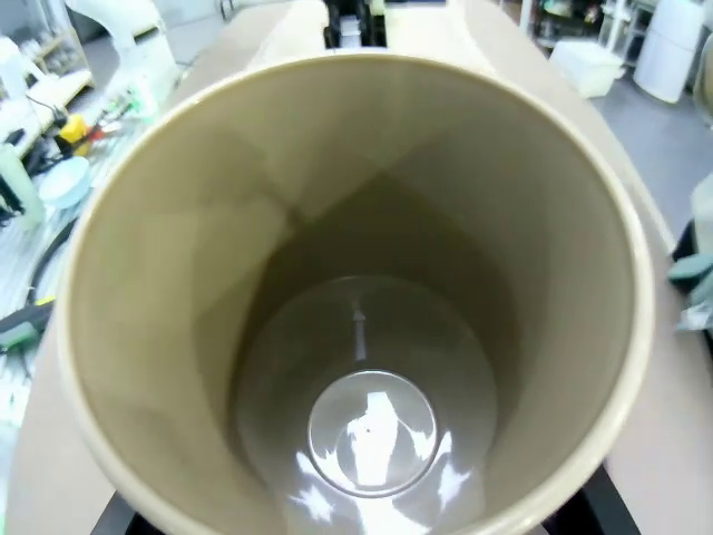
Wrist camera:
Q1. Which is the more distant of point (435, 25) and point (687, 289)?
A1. point (435, 25)

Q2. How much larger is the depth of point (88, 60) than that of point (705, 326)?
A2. 2927 mm

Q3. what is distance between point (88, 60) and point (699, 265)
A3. 4919 mm

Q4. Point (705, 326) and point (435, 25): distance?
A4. 600 mm

